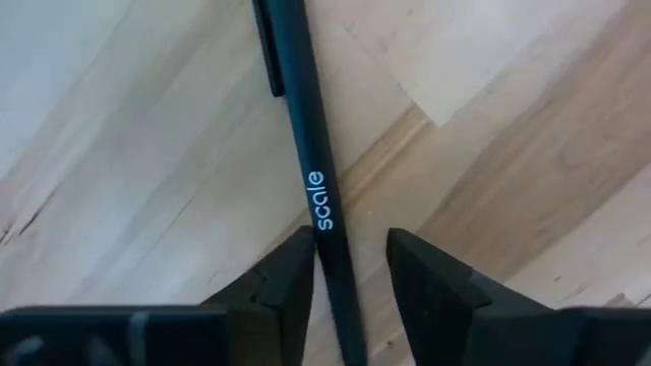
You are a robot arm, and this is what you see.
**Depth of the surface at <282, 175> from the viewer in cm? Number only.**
9.7

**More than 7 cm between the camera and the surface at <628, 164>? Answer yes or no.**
Yes

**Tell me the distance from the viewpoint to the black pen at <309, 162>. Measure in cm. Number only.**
9.0

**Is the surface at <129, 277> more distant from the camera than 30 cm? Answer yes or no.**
No

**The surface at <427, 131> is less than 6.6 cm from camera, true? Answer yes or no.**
No

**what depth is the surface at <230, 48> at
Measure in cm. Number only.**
8.6

